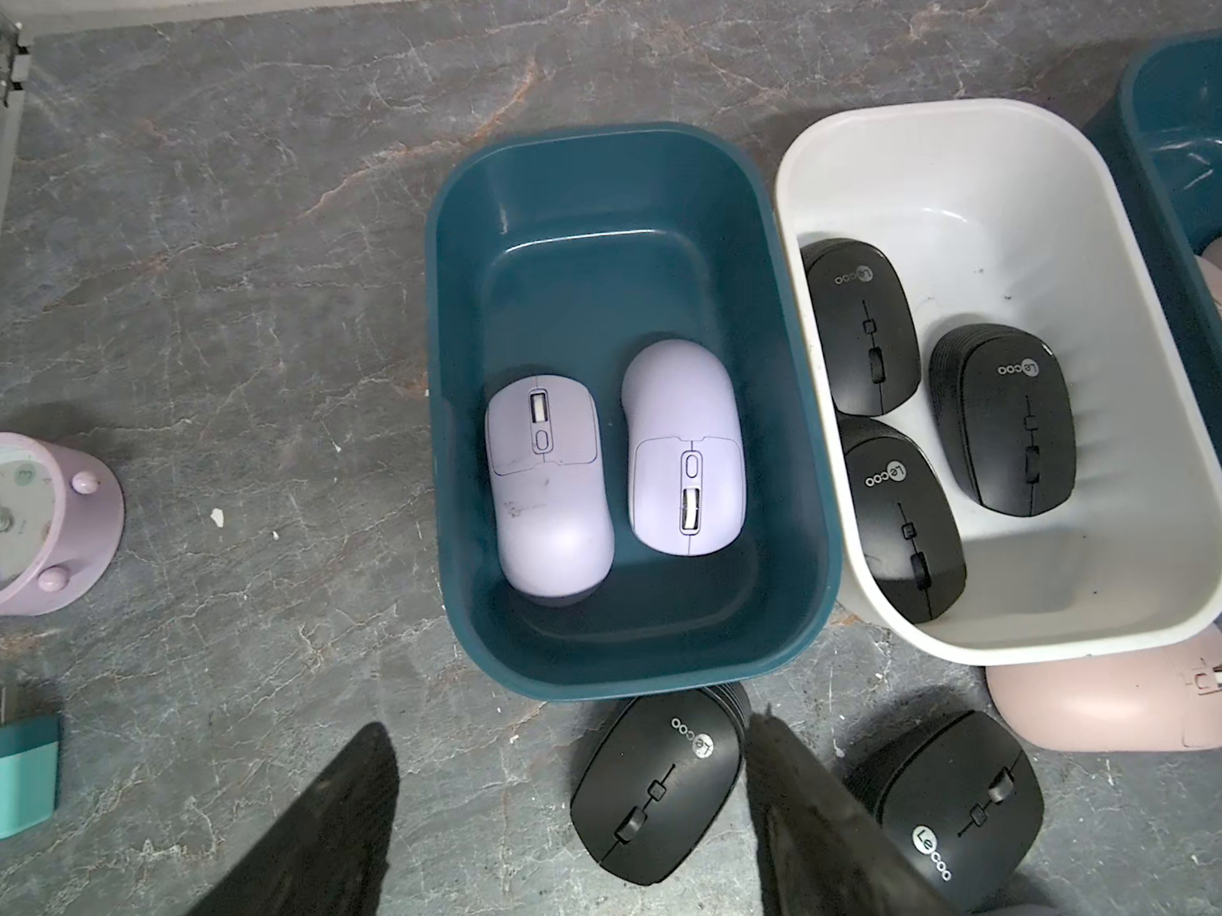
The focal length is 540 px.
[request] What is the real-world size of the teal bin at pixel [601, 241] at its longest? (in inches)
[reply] About 9.7 inches
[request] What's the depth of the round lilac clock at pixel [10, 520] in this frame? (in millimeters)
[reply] About 268 millimeters
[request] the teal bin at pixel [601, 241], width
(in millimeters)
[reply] About 166 millimeters
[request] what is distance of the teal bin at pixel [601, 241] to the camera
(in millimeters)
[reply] About 319 millimeters
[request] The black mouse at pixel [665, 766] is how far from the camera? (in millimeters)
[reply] About 234 millimeters
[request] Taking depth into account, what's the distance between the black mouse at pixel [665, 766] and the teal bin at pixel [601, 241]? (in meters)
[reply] About 0.262 meters
